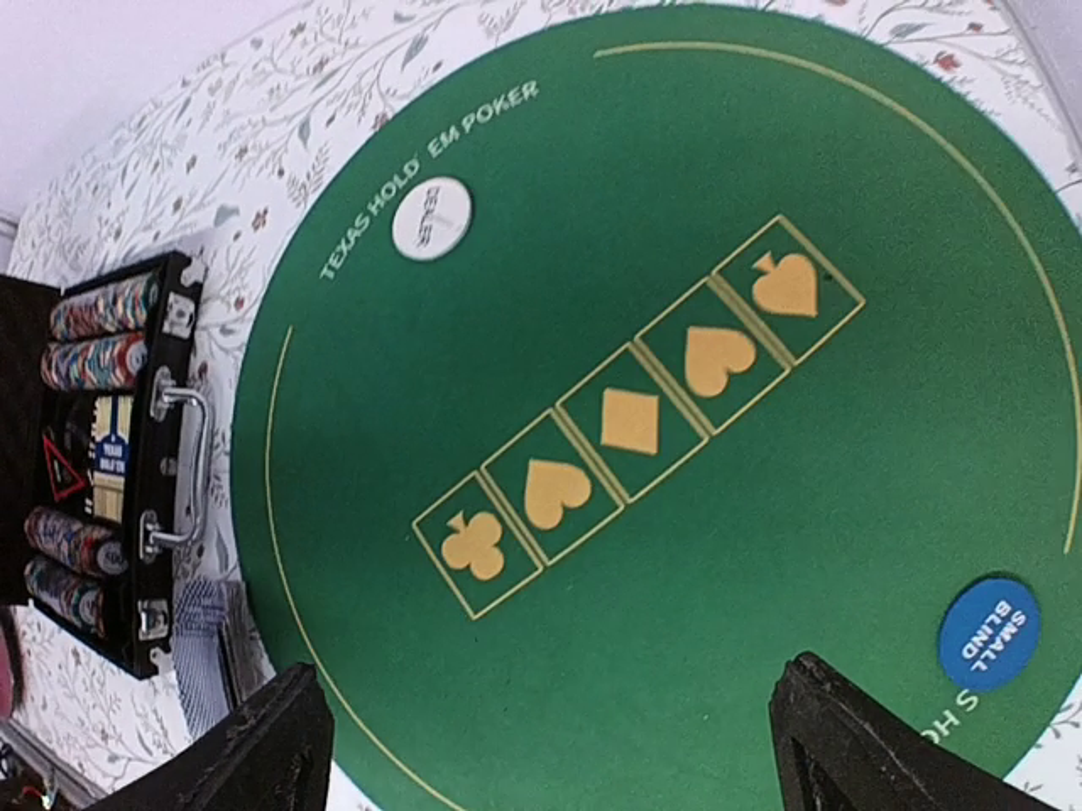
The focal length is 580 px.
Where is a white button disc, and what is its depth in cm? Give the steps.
Location: (431, 218)
Edge pixels: (404, 256), (459, 183)
Apparent size = sqrt((459 - 404)**2 + (256 - 183)**2) = 91 px
Physical size ~ 4.9 cm
Depth = focal length * physical size / apparent size = 580 * 4.9 / 91 = 31.2 cm
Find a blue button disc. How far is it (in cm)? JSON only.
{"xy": [989, 629], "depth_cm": 17.4}
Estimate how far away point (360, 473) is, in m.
0.284
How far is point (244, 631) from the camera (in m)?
0.297
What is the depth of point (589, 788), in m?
0.220
